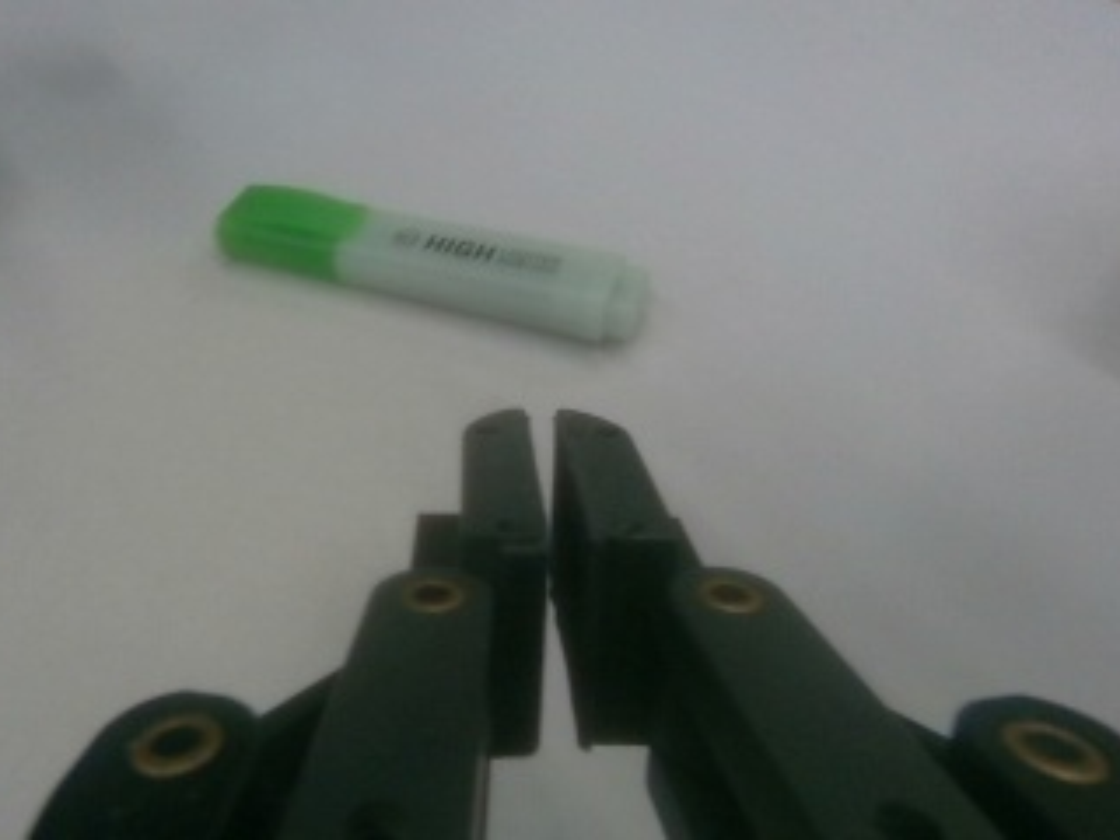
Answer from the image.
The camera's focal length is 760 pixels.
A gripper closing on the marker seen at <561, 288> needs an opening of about one inch.
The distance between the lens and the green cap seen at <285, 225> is eight inches.
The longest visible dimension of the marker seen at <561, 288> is five inches.
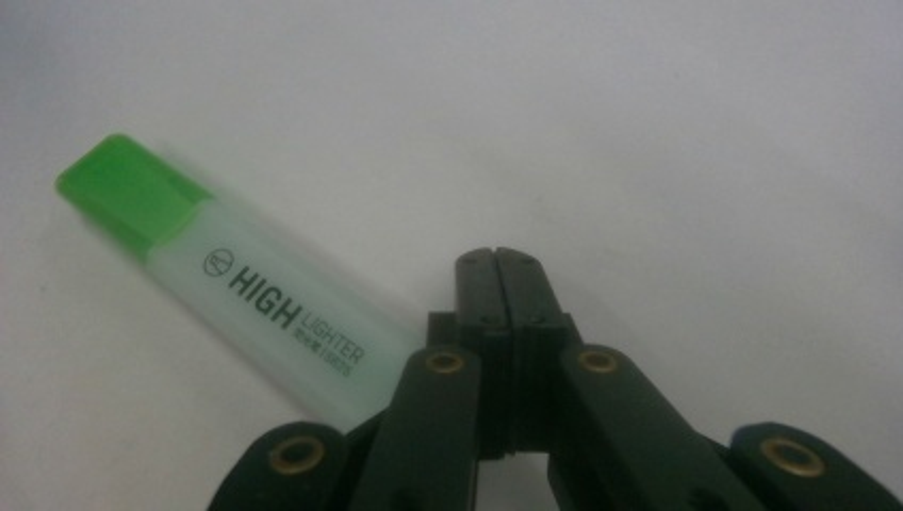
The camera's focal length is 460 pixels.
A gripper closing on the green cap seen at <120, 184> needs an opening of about one inch.
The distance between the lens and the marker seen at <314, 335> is five inches.
